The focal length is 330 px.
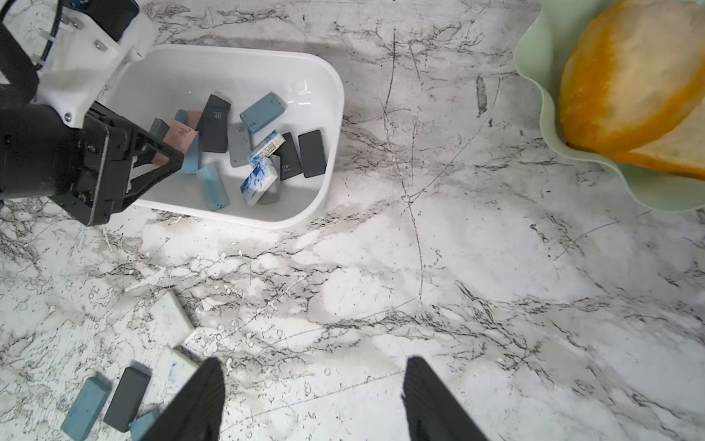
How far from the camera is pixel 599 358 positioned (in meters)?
0.306

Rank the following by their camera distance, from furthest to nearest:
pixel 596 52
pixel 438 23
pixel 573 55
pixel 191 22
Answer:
pixel 191 22 > pixel 438 23 > pixel 573 55 > pixel 596 52

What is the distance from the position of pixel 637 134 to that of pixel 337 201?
252 millimetres

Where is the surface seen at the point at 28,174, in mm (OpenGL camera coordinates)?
(-180, 24, -163)

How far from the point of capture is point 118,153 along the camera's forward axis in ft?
0.650

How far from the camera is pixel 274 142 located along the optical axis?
0.331 metres

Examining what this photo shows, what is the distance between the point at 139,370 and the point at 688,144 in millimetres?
515

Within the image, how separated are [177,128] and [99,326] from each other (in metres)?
0.209

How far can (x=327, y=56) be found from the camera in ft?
1.272

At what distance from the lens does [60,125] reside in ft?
0.593

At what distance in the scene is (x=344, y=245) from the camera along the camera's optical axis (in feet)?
1.096

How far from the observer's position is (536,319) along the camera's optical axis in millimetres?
314

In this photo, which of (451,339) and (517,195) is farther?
(517,195)

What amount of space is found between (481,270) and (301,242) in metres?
0.171

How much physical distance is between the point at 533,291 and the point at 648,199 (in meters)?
0.106

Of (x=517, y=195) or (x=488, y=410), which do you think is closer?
(x=488, y=410)

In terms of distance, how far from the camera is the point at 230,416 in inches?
11.94

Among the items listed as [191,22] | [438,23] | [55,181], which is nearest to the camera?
[55,181]

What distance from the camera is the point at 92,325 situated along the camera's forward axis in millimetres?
325

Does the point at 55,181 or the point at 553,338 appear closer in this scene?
the point at 55,181

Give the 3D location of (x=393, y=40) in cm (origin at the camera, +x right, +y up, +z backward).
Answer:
(4.7, 20.0, -38.7)

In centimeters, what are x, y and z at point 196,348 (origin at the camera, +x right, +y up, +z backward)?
(-15.4, -11.5, -31.8)

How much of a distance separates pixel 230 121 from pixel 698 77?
1.340 feet
